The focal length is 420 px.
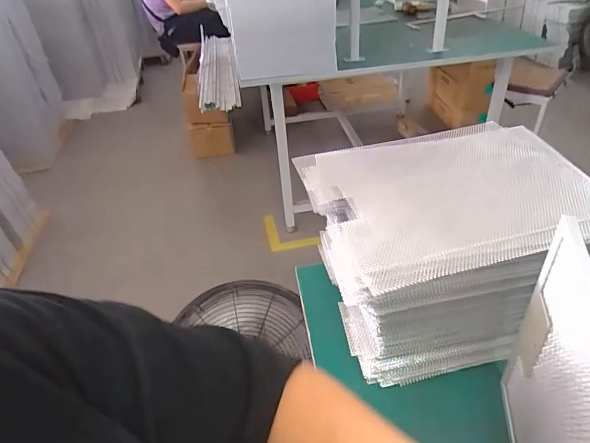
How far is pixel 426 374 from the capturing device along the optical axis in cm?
51.9

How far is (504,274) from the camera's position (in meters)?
0.441

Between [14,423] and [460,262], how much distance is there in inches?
15.52

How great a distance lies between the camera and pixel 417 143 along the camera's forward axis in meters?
0.627

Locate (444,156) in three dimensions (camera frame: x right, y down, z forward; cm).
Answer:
(21.4, -9.3, 59.2)

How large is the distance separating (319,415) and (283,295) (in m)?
0.782

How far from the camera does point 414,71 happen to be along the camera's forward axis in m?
2.612

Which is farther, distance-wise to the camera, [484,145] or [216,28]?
[216,28]

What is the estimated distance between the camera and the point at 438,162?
58.7 centimetres

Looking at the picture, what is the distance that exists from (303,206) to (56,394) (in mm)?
1645

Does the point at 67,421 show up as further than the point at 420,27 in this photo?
No

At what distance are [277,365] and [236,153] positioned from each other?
234.9 cm

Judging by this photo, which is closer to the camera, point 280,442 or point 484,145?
point 280,442

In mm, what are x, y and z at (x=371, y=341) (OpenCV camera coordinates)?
(91, 141, 490)

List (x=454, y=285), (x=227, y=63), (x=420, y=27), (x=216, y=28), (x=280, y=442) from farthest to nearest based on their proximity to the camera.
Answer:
(x=216, y=28) → (x=227, y=63) → (x=420, y=27) → (x=454, y=285) → (x=280, y=442)

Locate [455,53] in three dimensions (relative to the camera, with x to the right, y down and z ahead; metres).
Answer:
(0.581, -0.606, 1.492)

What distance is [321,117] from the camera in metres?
2.716

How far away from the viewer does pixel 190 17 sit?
256.3 cm

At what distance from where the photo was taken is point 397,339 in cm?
48.3

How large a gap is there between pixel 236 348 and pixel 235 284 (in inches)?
31.01

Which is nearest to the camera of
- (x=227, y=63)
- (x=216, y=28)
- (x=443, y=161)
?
(x=443, y=161)

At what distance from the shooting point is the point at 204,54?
7.571 ft

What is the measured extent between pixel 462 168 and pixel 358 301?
25.8 cm
